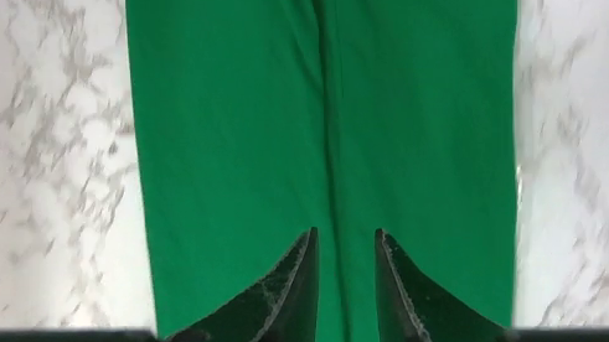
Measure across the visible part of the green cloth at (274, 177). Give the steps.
Physical size ≈ 21.2 cm
Edge pixels: (142, 177), (514, 177)
Size in pixels = 514 - 142 = 372 px
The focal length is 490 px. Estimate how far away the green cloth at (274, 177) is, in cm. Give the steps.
Depth = focal length * physical size / size in pixels = 490 * 21.2 / 372 = 27.9 cm
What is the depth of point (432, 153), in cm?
25.3
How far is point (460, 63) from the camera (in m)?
0.24
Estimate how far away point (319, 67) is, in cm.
25.9
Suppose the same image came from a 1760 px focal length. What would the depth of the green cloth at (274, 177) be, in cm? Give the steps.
Depth = focal length * physical size / size in pixels = 1760 * 21.2 / 372 = 100.3 cm
